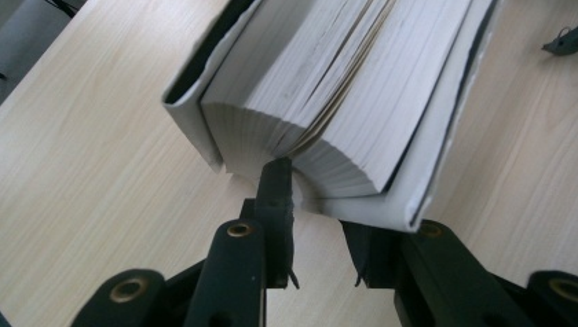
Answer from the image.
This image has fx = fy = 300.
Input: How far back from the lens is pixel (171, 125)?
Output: about 11.8 inches
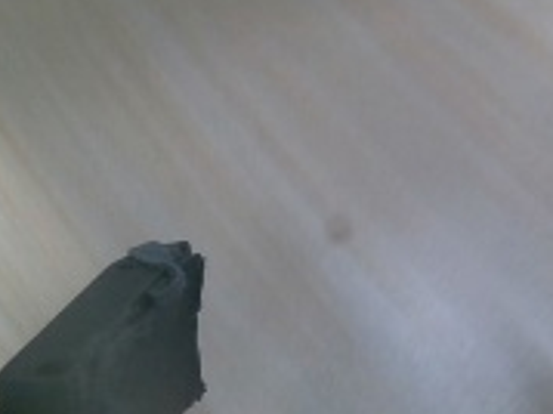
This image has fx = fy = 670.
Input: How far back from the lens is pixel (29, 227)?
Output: about 5.9 inches
